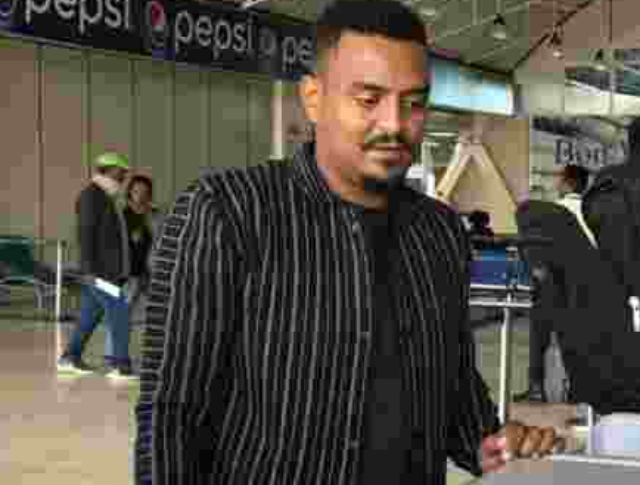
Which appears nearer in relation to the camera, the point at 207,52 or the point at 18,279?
the point at 18,279

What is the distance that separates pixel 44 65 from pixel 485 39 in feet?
37.5

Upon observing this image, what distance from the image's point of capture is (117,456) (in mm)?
7001

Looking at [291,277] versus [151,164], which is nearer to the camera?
[291,277]

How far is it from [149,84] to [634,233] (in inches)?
656

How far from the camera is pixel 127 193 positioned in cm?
1085

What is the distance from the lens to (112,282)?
32.0 feet

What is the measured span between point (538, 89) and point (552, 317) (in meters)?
25.9

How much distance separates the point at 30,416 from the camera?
8.23 meters

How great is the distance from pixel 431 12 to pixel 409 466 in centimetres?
1830

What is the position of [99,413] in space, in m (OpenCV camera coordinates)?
(-1.40, 1.09, 8.36)

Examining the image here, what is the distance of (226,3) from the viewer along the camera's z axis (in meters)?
19.6

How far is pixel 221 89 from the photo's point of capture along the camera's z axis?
20.7 meters

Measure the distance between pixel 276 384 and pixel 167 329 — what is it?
186mm

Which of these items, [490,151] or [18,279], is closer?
[18,279]

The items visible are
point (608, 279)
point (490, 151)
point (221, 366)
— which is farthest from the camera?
point (490, 151)

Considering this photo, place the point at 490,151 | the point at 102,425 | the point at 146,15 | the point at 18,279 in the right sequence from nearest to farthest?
the point at 102,425 → the point at 18,279 → the point at 146,15 → the point at 490,151

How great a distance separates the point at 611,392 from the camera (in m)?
2.74

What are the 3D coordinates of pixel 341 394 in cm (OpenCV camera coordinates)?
(3, 23, 195)

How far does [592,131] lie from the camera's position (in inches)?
1125

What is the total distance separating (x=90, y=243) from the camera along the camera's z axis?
9589 mm

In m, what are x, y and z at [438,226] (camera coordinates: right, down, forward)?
(0.20, -0.03, 2.18)

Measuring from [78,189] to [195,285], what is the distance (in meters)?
16.4
